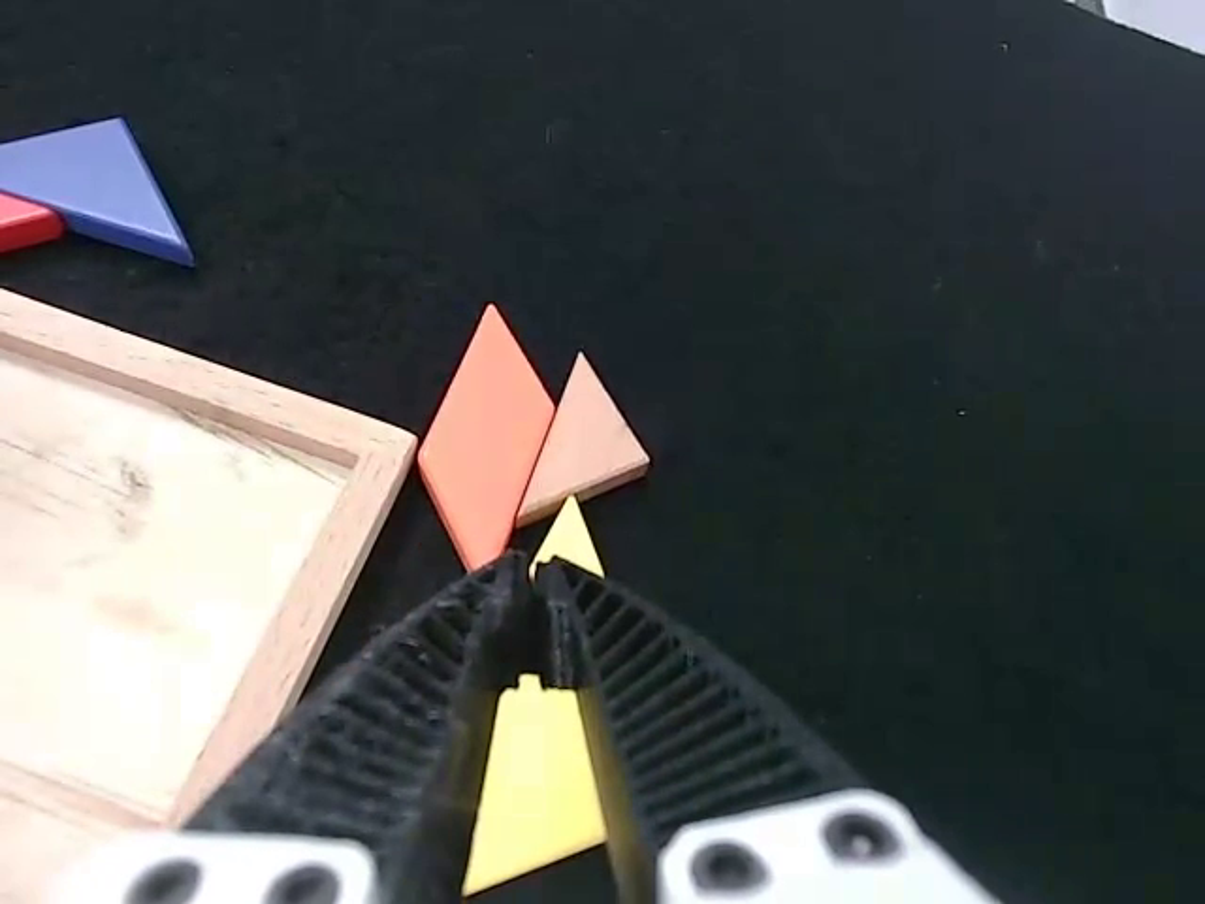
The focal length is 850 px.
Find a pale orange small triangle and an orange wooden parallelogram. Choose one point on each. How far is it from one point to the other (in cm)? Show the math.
Pale orange small triangle: at (582, 449), depth ~ 19.0 cm
Orange wooden parallelogram: at (484, 437), depth ~ 18.9 cm
Difference across the image ~ 2.2 cm
Depth difference = 19.0 - 18.9 = 0.1 cm
Total distance = sqrt(difference across the image**2 + depth difference**2) = sqrt(2.2**2 + 0.1**2) = 2.2 cm
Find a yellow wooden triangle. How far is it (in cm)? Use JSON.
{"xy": [533, 791], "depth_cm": 15.8}
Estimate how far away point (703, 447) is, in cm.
20.5
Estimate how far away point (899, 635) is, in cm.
19.1
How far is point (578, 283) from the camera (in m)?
0.222
